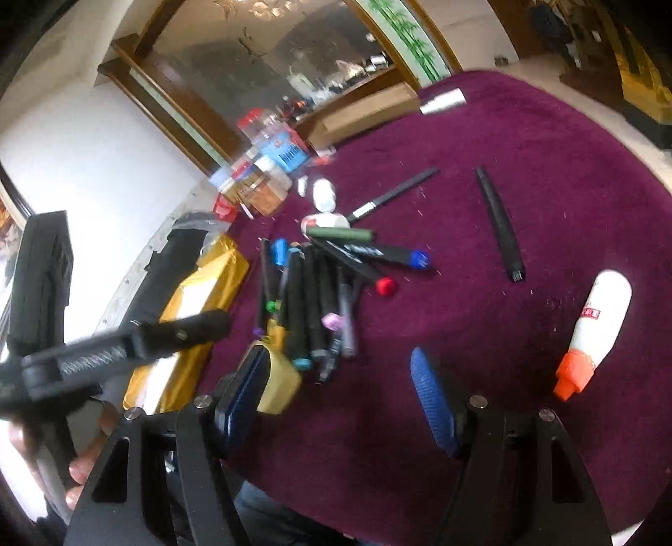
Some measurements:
### How much further from the lens than the point at x=430, y=266 is the point at x=179, y=171? Answer in cm. Just the number.
140.4

### camera to the point at x=313, y=388 distance pls
Answer in cm. Just the number.
21.0

### distance camera the point at x=121, y=209
Answer in cm. Just the number.
123.5

### I'm trying to figure out if the point at x=150, y=177 or the point at x=241, y=276 is closer to the camera. Which?
point at x=241, y=276

